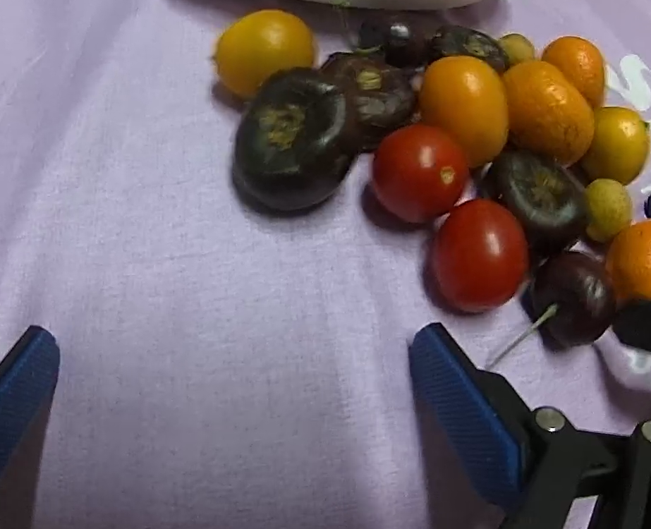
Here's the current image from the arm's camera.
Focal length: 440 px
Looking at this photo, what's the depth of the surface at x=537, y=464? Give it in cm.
7 cm

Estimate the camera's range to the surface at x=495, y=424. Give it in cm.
8 cm

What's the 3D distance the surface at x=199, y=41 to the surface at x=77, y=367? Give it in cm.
14 cm

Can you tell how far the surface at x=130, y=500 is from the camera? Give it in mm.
91 mm

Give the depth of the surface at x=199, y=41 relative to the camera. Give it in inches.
7 in

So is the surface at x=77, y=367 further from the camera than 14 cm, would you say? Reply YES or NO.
NO

